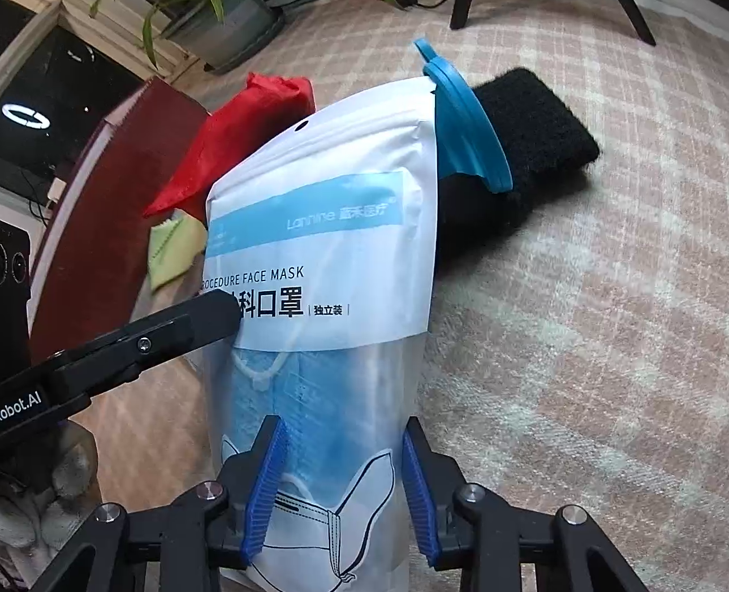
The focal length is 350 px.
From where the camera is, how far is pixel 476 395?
143mm

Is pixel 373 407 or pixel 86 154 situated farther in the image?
pixel 86 154

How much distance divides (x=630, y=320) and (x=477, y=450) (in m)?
0.091

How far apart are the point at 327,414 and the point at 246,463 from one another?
31mm

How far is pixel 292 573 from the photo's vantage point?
104mm

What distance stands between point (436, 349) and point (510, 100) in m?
0.140

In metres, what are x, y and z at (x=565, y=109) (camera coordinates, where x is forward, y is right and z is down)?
(0.138, 0.103, -0.098)

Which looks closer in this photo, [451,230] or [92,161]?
[451,230]

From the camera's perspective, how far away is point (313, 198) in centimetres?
11.9

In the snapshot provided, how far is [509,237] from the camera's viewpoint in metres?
0.159

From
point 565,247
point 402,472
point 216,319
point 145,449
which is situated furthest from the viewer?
point 145,449

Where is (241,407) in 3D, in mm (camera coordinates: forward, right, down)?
(127, -48, 43)

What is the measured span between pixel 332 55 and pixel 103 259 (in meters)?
0.293

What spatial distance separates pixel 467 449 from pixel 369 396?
66 millimetres

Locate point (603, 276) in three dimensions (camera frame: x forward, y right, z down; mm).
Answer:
(133, 109, -12)

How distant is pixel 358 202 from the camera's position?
0.363ft

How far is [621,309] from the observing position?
4.92 inches

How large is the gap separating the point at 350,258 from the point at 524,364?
89 millimetres

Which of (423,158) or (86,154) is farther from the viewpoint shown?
(86,154)

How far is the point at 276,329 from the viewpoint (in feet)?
0.392

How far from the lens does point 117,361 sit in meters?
0.091

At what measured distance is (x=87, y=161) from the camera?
33.9 cm

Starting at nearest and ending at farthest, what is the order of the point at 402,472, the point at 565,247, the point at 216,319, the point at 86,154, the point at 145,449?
the point at 402,472 → the point at 216,319 → the point at 565,247 → the point at 145,449 → the point at 86,154
